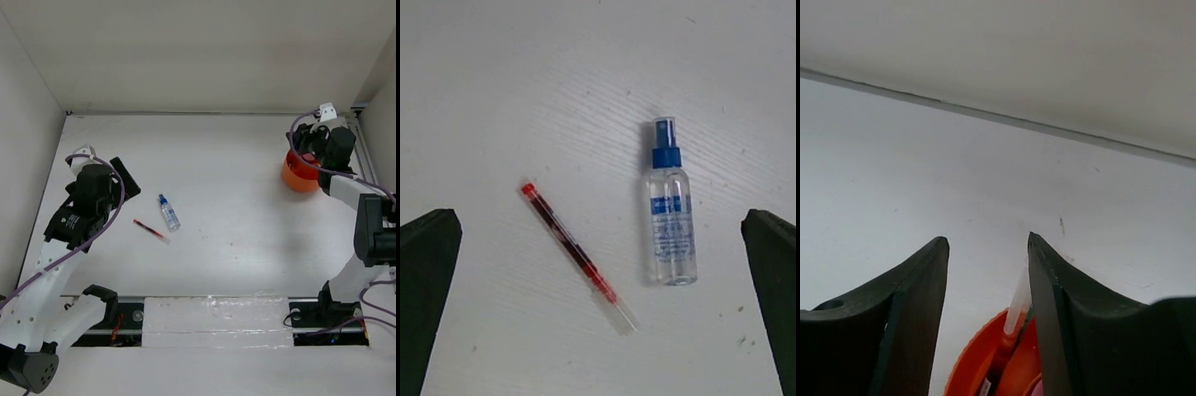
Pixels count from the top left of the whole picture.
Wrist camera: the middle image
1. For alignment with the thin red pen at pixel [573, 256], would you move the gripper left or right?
left
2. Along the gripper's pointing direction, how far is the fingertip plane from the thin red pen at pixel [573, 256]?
94 millimetres
